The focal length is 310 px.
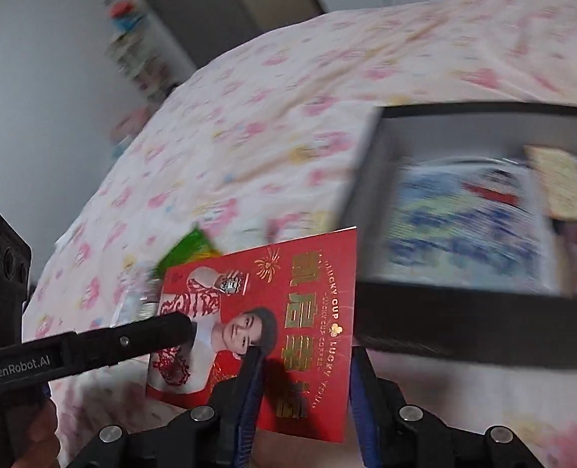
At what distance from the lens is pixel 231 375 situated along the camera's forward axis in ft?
0.439

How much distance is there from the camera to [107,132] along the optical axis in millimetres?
2020

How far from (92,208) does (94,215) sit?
0.221ft

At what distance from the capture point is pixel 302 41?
2.857 ft

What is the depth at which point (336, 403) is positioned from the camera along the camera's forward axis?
0.102m

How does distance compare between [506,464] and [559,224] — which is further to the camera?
[559,224]

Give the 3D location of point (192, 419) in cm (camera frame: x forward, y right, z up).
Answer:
(7.2, -2.8, -5.1)

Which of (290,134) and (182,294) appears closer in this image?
(182,294)

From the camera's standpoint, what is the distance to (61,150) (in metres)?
1.729

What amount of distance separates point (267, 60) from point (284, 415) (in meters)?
1.041

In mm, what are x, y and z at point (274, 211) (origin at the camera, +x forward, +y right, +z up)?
(435, -20, 31)

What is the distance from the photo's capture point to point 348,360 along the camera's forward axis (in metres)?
0.107

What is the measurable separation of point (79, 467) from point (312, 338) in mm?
98

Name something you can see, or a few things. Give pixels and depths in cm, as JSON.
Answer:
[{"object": "red packet", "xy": [288, 311], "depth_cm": 13.2}, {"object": "open black box", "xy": [510, 326], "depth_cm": 14.3}]

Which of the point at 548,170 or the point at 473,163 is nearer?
the point at 548,170

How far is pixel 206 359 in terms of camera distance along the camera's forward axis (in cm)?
14.8

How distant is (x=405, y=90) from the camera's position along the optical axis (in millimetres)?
485

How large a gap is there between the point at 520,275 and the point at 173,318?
251mm
